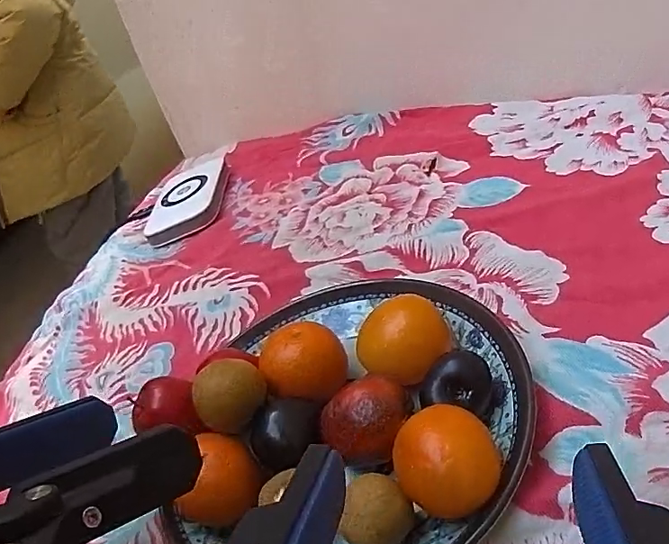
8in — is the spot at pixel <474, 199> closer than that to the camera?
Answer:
no
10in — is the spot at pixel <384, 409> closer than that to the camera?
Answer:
yes
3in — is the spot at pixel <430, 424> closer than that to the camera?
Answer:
no
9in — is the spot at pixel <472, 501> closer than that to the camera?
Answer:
yes
